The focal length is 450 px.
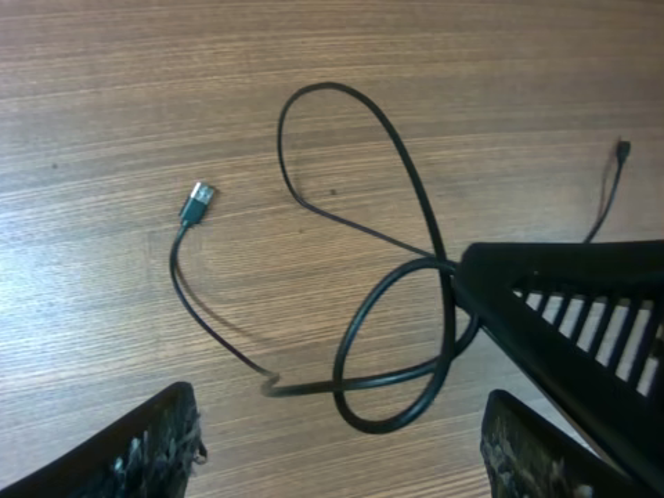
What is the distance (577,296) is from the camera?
0.122 meters

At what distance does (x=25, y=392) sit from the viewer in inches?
12.34

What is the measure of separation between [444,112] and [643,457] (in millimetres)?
334

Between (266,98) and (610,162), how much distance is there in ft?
1.043

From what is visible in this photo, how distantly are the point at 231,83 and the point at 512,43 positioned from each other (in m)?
0.251

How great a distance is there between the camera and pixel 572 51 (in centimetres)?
40.7

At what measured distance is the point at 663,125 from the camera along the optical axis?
420 millimetres

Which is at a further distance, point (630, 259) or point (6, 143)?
point (6, 143)

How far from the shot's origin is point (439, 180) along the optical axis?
14.81 inches

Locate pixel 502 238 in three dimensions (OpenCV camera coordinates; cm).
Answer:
(14.8, -0.9, 38.3)

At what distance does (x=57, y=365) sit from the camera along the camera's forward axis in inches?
12.51

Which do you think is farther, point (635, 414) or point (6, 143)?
point (6, 143)

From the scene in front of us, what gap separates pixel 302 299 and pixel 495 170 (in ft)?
0.659

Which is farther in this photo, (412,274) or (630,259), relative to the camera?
(412,274)

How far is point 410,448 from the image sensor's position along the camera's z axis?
356 millimetres

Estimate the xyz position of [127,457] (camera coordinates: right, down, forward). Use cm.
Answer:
(-3.0, 3.1, 6.7)

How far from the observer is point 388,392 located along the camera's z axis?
0.356 meters

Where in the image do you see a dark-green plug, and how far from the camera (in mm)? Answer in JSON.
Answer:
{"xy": [198, 204], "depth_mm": 335}

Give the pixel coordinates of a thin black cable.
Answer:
(447, 321)
